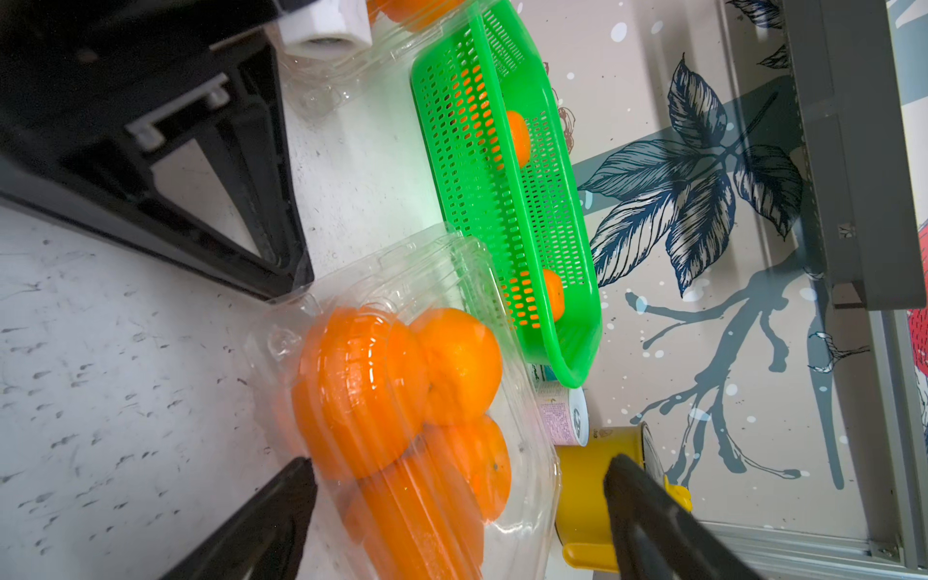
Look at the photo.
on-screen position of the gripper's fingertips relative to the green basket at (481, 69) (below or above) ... below
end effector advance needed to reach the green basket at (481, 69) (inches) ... 10.0
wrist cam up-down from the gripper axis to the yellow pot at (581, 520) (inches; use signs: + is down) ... 13.1
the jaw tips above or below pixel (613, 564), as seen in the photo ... above
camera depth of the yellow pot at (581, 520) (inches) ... 15.8
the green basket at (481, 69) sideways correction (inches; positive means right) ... 0.6
